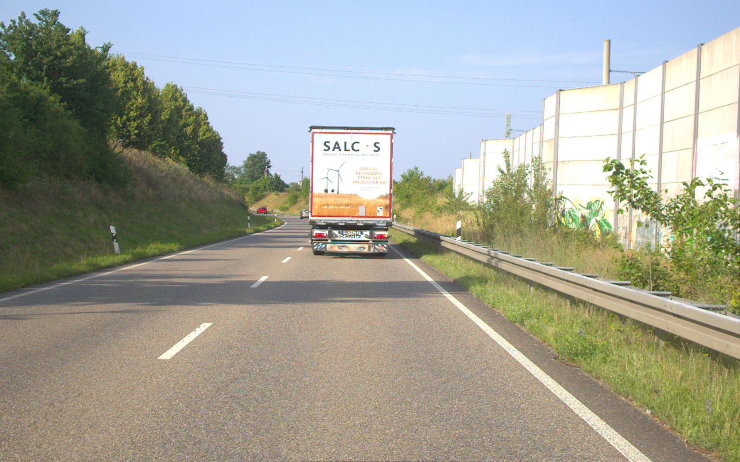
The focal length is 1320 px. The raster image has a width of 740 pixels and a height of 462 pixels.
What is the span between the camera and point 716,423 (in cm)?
872

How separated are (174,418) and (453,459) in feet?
7.86

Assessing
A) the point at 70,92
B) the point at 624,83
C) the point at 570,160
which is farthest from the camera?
the point at 70,92

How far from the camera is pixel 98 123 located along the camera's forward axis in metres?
65.8

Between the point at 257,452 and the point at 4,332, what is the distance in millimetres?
8280

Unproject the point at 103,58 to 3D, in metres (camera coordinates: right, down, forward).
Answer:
(-12.85, -8.12, 64.23)

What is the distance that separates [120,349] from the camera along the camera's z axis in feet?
46.2

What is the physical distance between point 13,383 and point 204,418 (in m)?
2.56

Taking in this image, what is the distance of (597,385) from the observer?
1135 cm

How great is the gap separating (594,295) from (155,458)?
9055 mm

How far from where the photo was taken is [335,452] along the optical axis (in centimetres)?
826

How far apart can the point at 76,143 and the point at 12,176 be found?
11.8 m

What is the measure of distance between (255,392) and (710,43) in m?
30.8

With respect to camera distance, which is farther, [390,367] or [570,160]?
[570,160]

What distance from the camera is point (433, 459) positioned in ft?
26.4

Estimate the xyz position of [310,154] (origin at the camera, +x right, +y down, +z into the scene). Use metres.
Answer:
(-1.73, -2.14, 39.65)

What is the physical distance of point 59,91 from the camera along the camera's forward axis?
59.3 metres

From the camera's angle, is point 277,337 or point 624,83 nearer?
point 277,337

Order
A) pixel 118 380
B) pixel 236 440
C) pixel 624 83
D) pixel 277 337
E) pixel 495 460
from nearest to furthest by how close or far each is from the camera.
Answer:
pixel 495 460, pixel 236 440, pixel 118 380, pixel 277 337, pixel 624 83

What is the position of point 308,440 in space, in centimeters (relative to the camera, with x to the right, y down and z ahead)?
(-39, 141, 871)

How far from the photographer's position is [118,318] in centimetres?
1776

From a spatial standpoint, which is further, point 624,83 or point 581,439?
point 624,83

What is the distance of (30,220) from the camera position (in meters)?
40.8
